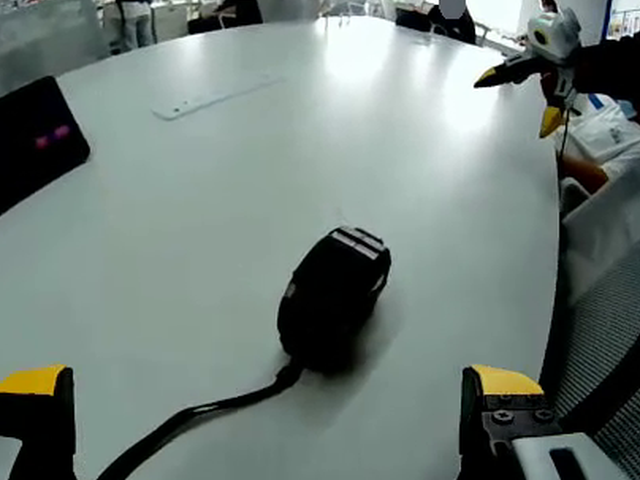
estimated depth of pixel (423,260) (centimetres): 32.4
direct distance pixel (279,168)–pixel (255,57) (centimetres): 56.8
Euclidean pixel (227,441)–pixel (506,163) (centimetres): 56.2
